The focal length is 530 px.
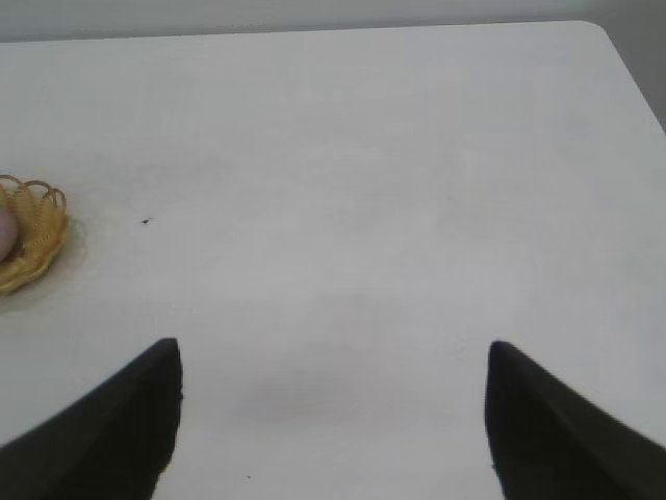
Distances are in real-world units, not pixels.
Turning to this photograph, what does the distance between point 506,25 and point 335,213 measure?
1.061 ft

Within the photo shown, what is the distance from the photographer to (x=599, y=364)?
0.32 meters

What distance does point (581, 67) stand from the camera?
517mm

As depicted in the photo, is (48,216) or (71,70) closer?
(48,216)

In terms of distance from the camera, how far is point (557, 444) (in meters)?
0.09

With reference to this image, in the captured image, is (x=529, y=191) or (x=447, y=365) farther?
(x=529, y=191)

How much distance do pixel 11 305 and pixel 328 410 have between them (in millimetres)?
231

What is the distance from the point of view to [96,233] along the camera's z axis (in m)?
0.41

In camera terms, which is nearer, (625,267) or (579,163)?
(625,267)

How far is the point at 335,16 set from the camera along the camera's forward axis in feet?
1.97

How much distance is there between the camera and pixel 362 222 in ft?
1.31

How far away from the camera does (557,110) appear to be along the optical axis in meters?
0.47

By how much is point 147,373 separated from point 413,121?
16.18 inches

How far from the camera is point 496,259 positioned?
37.1 centimetres

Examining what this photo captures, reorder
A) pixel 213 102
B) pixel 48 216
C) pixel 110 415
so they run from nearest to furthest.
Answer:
1. pixel 110 415
2. pixel 48 216
3. pixel 213 102

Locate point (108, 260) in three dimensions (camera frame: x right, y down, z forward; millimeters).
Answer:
(-165, 16, 389)

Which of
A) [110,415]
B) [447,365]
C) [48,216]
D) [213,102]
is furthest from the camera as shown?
[213,102]

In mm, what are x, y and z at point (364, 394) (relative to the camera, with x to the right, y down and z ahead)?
(16, 91, 312)

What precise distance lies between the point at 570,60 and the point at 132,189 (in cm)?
42.6

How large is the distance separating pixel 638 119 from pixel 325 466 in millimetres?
388

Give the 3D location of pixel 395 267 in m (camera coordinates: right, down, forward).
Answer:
(0.041, 0.020, 0.371)

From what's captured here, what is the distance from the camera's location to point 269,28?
24.01 inches

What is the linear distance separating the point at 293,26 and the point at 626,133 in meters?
0.36
